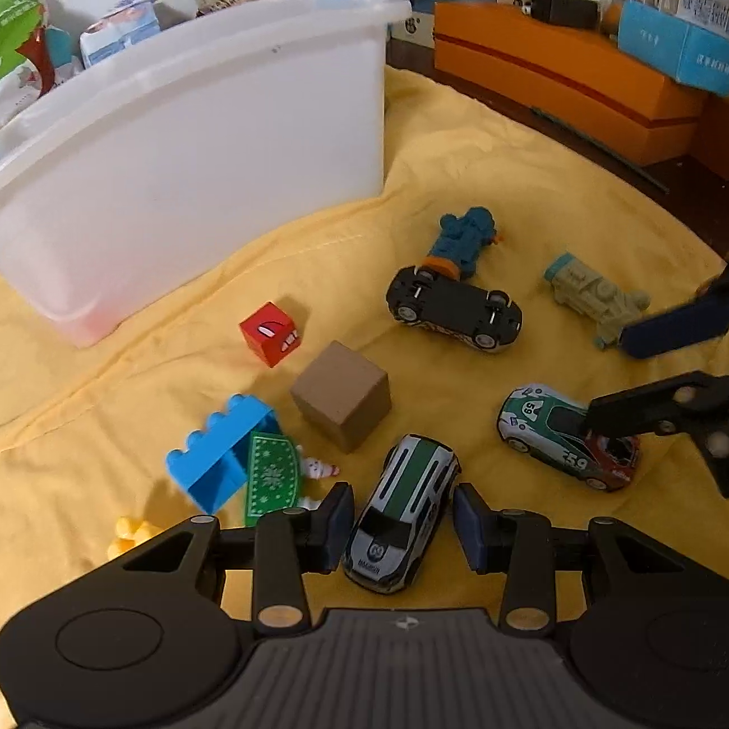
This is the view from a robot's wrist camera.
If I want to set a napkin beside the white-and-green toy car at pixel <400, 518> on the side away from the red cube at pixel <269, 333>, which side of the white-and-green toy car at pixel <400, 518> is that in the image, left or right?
right

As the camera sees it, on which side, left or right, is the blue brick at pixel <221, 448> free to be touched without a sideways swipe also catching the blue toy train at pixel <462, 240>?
left

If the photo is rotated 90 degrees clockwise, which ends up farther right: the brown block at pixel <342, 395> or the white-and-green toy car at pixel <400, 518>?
the brown block

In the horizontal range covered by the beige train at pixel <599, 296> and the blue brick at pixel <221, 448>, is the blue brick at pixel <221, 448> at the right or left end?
left

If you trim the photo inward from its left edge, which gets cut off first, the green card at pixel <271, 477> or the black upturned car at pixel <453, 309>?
the green card

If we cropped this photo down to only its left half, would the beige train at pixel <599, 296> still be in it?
no

